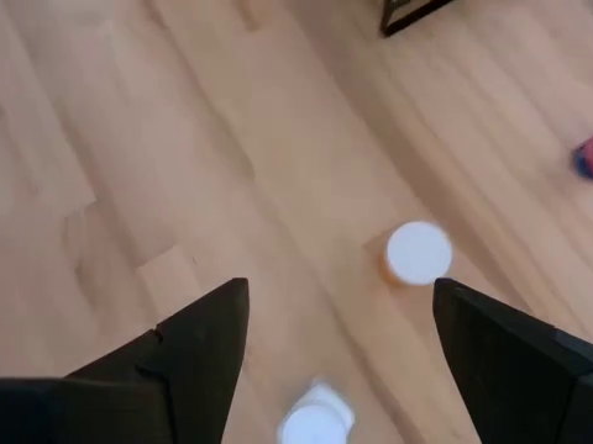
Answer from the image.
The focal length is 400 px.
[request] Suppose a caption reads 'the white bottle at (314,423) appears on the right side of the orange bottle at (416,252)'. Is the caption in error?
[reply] yes
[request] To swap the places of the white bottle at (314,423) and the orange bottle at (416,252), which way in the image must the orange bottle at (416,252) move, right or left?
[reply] left
